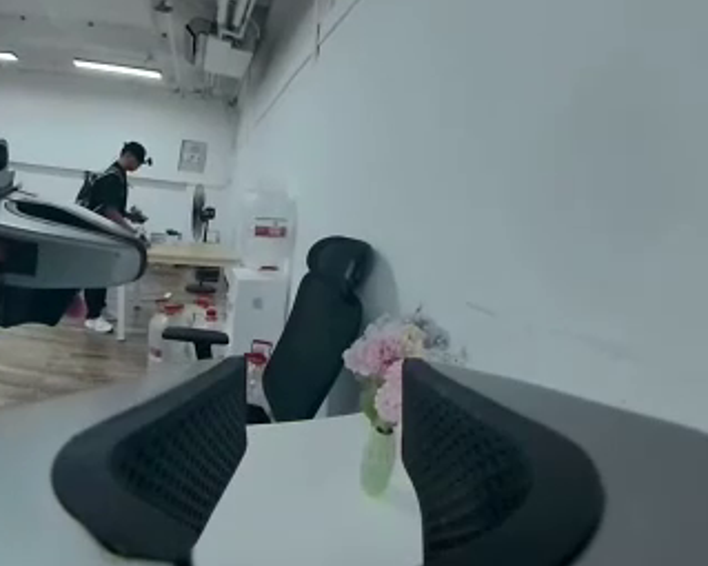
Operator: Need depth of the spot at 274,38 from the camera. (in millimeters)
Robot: approx. 2629 mm
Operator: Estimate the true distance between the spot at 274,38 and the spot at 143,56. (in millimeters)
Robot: approx. 2790 mm
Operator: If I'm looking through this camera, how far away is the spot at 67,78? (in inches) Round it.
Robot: approx. 155 in
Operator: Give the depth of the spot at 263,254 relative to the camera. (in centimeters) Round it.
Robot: approx. 180 cm
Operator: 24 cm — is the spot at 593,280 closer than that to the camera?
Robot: no
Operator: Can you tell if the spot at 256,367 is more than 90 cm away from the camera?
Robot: yes
